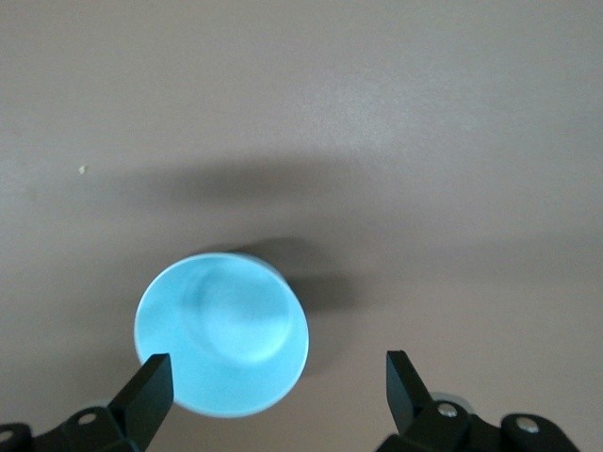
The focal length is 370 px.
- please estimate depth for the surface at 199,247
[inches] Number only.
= 11.2
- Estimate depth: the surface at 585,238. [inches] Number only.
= 10.6
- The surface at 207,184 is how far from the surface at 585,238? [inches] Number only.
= 11.2
